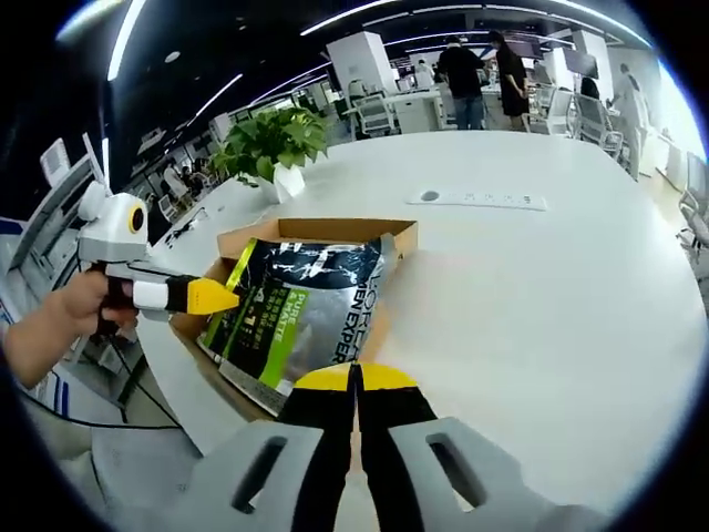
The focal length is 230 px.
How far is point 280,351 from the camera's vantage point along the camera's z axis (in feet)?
0.49

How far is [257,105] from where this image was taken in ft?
16.88

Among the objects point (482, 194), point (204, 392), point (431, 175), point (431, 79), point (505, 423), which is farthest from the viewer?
point (431, 79)

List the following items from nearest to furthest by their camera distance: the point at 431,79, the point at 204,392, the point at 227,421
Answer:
the point at 227,421 → the point at 204,392 → the point at 431,79

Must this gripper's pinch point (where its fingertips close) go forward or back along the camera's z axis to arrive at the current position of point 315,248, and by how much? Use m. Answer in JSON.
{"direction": "forward", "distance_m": 0.061}

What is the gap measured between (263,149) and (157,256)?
92.0 centimetres

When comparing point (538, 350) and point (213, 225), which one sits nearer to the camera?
point (538, 350)

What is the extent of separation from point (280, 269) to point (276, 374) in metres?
0.08

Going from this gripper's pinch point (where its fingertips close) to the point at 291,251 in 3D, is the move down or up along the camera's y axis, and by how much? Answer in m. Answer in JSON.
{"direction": "up", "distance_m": 0.065}

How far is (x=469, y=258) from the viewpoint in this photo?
31.1 centimetres

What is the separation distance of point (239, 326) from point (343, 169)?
0.70 m

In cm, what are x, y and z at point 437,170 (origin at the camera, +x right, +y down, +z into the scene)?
(21.6, -24.1, 55.3)

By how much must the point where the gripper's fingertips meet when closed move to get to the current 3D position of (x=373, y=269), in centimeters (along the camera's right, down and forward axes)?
(0.2, -5.0, 2.9)

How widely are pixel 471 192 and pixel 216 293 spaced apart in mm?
477

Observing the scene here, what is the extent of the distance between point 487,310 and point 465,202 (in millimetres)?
250

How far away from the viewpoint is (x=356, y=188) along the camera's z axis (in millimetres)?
599

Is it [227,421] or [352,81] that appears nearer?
[227,421]

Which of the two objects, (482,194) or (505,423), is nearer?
(505,423)

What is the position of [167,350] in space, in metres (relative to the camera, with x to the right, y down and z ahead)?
(-0.409, 0.195, 0.362)

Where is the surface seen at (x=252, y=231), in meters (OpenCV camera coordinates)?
(-0.199, -0.060, 0.421)

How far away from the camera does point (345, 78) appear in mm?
4197

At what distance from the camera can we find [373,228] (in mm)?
367

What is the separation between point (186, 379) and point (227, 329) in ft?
0.88

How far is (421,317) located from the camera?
0.27 meters

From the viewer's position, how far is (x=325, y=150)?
619 millimetres

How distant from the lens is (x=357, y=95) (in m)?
4.27

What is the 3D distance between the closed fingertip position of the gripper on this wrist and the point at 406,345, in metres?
0.14
